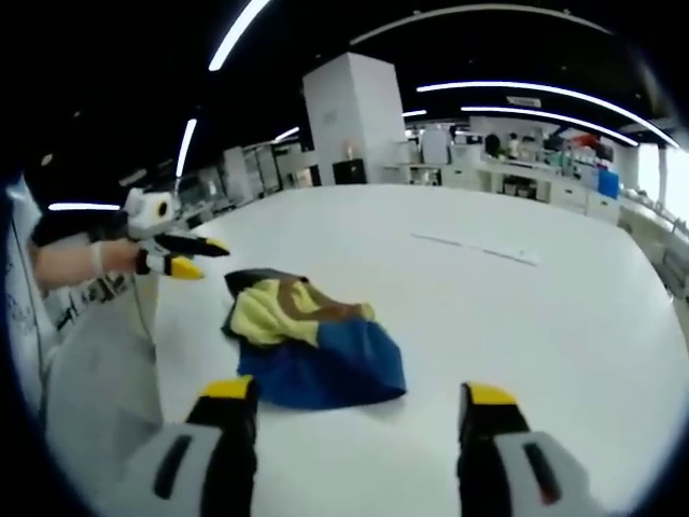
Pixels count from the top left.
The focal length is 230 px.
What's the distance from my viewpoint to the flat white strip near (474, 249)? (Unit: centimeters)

Roughly 40.8 centimeters

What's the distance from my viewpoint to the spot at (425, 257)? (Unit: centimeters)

Roughly 40.9 centimeters

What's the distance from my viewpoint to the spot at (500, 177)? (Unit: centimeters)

Roughly 322.9 centimeters

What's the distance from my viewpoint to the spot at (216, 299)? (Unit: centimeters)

Roughly 40.2 centimeters

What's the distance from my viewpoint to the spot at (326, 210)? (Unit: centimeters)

Roughly 85.3 centimeters

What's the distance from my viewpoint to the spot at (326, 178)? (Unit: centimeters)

Roughly 297.1 centimeters

